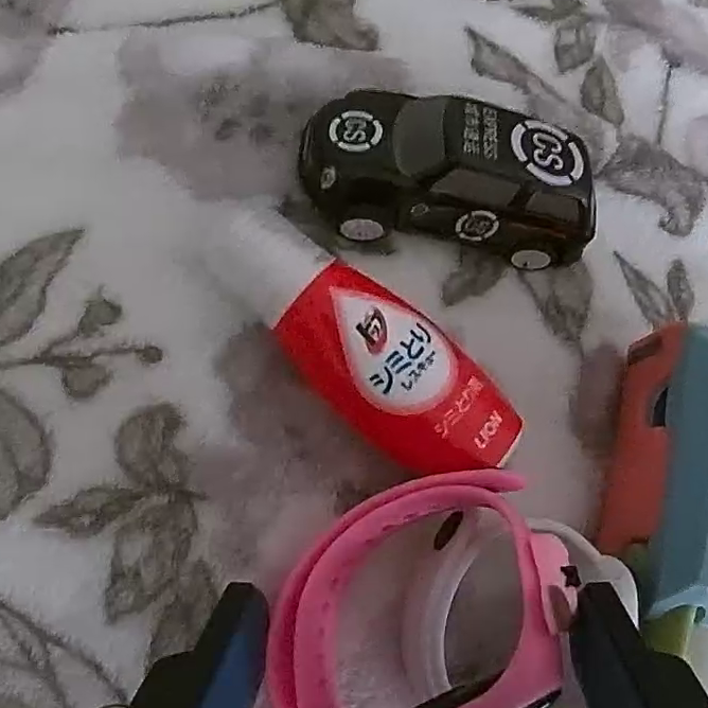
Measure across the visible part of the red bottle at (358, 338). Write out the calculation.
True span ≈ 2.5 cm
Edges: (311, 386), (399, 298)
Span in the image = √((399 − 311)² + (386 − 298)²) = 124 px
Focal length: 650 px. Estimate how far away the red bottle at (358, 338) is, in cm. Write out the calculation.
Distance = focal length × true span / span in the image = 650 × 2.5 / 124 = 13.1 cm
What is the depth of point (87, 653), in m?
0.11
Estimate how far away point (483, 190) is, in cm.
13.4
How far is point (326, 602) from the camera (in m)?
0.12
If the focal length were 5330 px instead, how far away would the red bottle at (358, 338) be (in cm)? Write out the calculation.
Distance = focal length × true span / span in the image = 5330 × 2.5 / 124 = 107.5 cm
